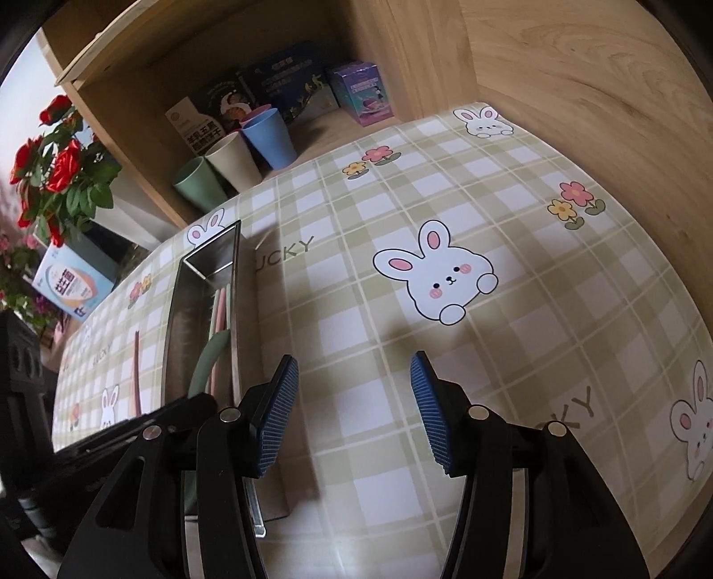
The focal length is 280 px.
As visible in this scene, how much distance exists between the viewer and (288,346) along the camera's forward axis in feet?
0.701

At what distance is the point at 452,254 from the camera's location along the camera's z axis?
0.209 metres

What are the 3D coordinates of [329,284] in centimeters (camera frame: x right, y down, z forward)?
(-1.9, -0.9, 23.4)

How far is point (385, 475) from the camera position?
14.1cm

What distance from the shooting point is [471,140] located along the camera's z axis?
28.7 centimetres

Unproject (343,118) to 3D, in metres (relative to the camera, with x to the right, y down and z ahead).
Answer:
(-0.017, -0.377, 0.499)

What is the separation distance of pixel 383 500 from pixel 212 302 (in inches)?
10.13

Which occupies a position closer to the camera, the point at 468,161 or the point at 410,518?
the point at 410,518

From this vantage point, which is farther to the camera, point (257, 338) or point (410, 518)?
point (257, 338)

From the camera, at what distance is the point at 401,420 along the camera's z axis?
0.157m

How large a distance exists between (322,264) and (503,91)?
0.358 meters

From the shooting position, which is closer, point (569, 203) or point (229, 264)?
point (569, 203)

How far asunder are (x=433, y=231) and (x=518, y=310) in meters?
0.101

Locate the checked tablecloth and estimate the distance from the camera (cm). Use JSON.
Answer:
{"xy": [512, 311], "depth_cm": 16.8}

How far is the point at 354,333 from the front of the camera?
201 mm

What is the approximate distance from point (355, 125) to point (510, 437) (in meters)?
0.543

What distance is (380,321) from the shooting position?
0.199 meters

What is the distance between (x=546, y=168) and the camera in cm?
22.3
